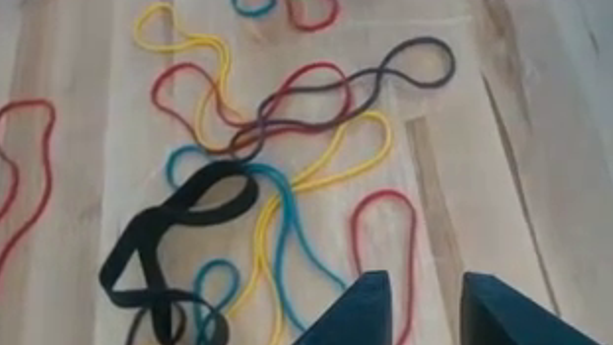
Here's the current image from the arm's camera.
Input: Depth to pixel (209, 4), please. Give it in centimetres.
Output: 42
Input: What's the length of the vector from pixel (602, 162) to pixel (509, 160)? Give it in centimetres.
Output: 4
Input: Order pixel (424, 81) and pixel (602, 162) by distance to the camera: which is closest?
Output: pixel (602, 162)
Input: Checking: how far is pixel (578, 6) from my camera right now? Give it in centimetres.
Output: 31
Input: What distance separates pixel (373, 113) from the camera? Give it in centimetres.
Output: 33
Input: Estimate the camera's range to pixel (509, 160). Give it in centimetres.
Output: 29
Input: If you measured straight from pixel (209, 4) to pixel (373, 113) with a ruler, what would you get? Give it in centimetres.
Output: 15
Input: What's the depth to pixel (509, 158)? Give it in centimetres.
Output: 29
